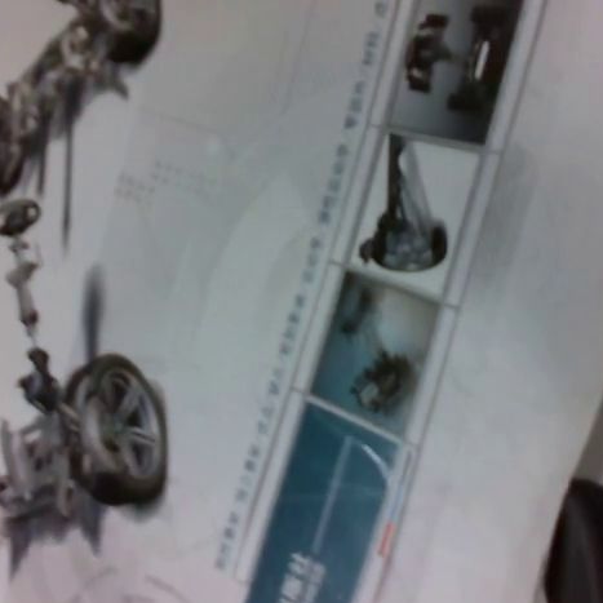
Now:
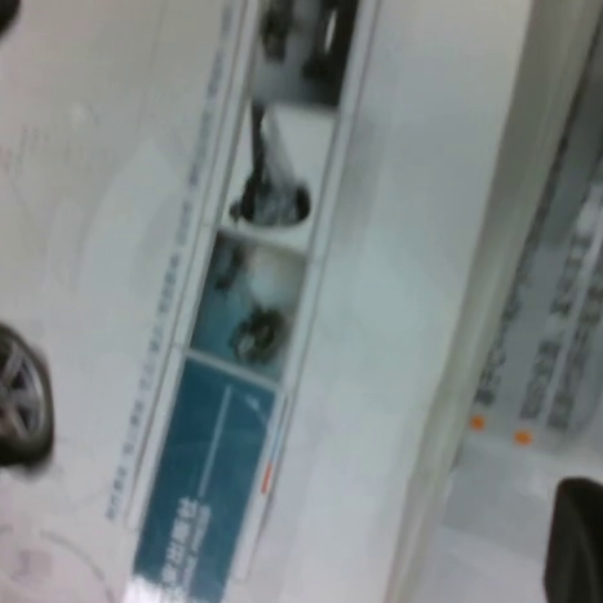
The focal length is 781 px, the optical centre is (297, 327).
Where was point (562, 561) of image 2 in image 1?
on the gripper
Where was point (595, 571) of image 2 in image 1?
on the gripper
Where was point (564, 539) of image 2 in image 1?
on the gripper
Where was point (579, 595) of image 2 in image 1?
on the gripper
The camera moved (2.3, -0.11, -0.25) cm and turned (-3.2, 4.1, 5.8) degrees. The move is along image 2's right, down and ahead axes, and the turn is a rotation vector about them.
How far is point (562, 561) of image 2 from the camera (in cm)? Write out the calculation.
Same point in image 1: it moves with the camera, so can't triangulate
Depth by eye ≈ 11.3 cm
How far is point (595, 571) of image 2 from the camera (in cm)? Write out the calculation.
Same point in image 1: it moves with the camera, so can't triangulate
Depth by eye ≈ 9.4 cm
